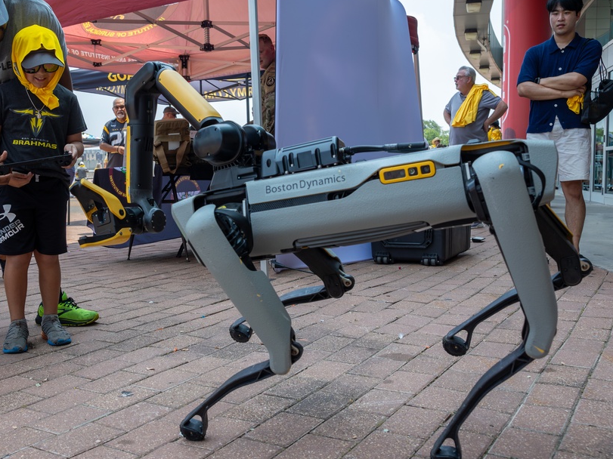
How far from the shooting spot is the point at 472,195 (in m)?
1.50

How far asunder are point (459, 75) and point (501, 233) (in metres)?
6.39

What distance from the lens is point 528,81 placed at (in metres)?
4.76

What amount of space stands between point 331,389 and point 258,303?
89 cm

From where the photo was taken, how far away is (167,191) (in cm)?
634

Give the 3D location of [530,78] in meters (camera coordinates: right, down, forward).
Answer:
(1.78, -1.20, 4.79)

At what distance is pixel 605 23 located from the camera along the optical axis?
562 inches

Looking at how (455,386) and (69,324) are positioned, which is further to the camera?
(69,324)

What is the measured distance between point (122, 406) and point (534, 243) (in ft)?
5.52

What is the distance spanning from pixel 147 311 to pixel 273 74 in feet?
9.73

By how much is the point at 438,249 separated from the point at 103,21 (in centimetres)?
559

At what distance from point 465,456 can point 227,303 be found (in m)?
2.57

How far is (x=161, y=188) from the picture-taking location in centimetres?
640

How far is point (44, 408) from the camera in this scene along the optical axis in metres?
2.36

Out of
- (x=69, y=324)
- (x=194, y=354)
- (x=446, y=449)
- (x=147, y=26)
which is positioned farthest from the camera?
(x=147, y=26)

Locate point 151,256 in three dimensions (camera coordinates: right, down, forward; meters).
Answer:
(-1.77, 0.31, 6.81)

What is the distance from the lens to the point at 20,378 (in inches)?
107

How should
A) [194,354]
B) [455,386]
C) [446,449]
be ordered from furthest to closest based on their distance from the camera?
1. [194,354]
2. [455,386]
3. [446,449]

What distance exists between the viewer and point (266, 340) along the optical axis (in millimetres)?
1774

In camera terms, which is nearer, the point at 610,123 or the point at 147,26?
the point at 147,26

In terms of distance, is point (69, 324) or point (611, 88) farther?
point (611, 88)

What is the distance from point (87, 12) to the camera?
530cm

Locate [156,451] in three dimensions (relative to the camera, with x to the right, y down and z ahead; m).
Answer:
(-0.49, 0.72, 1.96)
